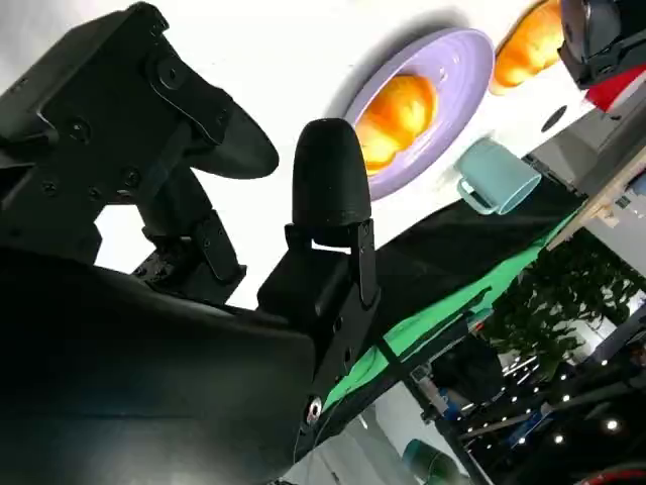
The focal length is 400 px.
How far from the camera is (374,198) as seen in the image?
45.5cm

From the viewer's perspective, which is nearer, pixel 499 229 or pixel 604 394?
pixel 499 229

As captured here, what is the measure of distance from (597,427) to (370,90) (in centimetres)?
543.5

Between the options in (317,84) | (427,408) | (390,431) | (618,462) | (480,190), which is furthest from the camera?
(618,462)

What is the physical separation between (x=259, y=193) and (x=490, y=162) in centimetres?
36.1

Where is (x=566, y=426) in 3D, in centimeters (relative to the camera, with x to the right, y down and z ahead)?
(276.9, 205.7, 445.6)

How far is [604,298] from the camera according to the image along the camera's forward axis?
3.41 meters

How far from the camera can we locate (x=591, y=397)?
4226 millimetres

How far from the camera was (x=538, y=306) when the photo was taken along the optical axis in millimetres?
3696

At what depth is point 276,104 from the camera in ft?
0.94

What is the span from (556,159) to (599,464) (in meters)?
4.19

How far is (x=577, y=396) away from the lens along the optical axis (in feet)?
14.08

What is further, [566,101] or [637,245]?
[637,245]

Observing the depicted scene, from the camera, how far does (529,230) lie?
3.308 ft

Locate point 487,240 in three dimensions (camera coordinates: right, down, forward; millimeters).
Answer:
(408, -14, 985)

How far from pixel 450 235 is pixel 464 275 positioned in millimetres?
105

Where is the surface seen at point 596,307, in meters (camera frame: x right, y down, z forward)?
(2.385, 0.535, 3.427)

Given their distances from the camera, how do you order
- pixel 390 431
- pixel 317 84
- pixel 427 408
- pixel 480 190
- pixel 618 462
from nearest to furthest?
pixel 317 84, pixel 480 190, pixel 427 408, pixel 390 431, pixel 618 462

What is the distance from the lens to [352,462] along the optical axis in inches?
79.86

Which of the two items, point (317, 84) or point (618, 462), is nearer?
point (317, 84)

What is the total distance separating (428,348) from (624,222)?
155.9cm

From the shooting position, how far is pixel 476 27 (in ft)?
1.18

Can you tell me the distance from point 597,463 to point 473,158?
518.7 centimetres
